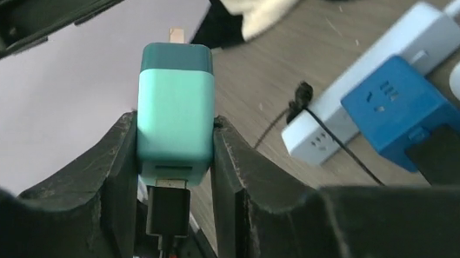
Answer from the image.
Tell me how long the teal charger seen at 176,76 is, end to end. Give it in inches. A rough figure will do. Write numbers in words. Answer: two inches
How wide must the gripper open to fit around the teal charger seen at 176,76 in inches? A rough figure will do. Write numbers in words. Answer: one inch
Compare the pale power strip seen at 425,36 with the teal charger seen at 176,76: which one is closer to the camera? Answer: the teal charger
